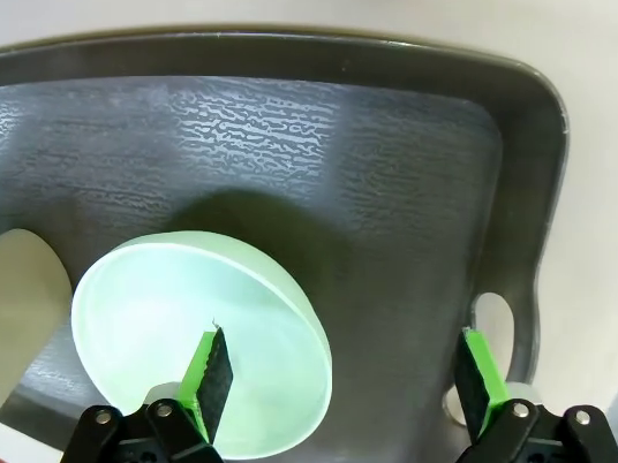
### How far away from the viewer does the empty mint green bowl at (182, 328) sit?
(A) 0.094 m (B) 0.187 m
(B)

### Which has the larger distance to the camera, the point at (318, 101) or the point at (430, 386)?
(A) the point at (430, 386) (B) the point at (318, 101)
(A)

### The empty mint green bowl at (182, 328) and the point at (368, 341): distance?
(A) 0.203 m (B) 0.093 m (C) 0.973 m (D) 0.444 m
(B)

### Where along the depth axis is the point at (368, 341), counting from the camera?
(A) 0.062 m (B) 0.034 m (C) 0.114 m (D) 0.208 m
(D)

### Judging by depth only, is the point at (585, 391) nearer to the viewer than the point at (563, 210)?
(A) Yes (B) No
(B)

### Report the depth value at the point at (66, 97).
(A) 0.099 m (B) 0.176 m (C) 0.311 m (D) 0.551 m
(B)

